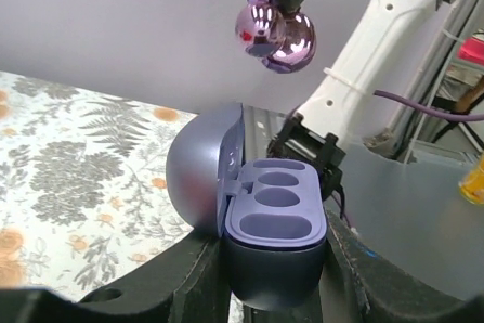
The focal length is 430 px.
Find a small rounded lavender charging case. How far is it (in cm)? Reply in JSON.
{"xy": [260, 204], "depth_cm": 11.7}
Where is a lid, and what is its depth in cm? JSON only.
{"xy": [205, 154], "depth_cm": 10.4}
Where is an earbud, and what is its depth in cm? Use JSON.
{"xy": [279, 38], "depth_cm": 10.5}
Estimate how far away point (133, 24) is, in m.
0.672
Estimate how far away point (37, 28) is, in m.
0.662
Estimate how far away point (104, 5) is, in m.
0.652
